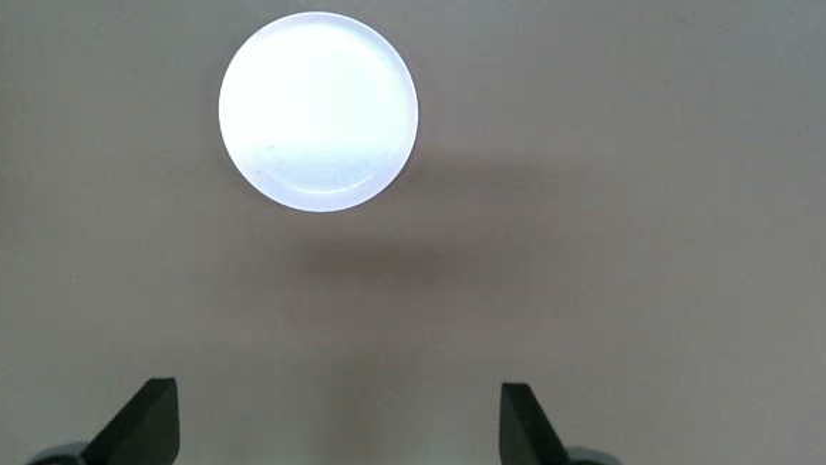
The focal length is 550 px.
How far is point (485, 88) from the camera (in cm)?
52.4
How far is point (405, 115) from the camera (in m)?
0.516
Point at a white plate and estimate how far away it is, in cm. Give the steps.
Pixel: (317, 101)
Opposite edges: (219, 112), (417, 112)
Size in the image = 417 - 219 = 198 px
True size ≈ 18.5 cm
Distance from the camera = focal length · true size / size in the image = 550 · 18.5 / 198 = 51.4 cm
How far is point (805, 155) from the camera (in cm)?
54.2
